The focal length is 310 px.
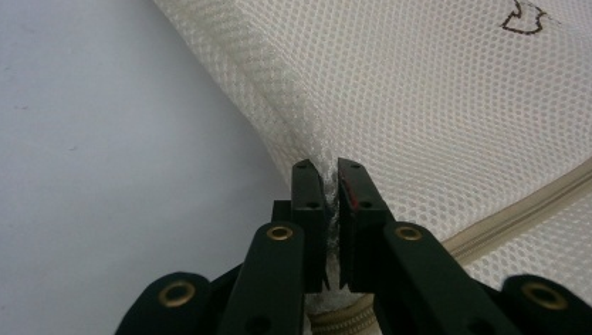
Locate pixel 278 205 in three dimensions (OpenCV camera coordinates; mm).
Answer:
(-5, 11, 89)

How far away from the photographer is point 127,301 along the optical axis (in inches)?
4.50

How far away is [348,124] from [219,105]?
0.069 meters

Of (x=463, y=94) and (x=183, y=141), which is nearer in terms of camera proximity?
(x=183, y=141)

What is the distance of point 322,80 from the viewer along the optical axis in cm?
17.4

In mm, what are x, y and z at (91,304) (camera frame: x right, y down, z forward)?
(-75, 50, 112)

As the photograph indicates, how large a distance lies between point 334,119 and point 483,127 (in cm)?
9.5

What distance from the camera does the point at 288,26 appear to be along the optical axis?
177 millimetres

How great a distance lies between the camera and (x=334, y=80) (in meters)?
0.176

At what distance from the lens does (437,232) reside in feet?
0.420

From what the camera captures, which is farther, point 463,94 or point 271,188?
point 463,94

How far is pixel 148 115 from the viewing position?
0.147 metres

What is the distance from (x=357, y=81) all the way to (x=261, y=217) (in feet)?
0.321

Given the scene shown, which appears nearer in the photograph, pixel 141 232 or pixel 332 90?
pixel 141 232

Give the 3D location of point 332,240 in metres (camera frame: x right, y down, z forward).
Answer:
(0.011, 0.022, 0.095)

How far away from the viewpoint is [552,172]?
0.173m

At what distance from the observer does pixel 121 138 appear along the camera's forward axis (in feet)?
0.460

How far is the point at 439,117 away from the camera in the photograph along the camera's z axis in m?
0.184

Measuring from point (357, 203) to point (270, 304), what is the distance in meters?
0.038

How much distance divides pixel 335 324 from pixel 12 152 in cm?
14.8
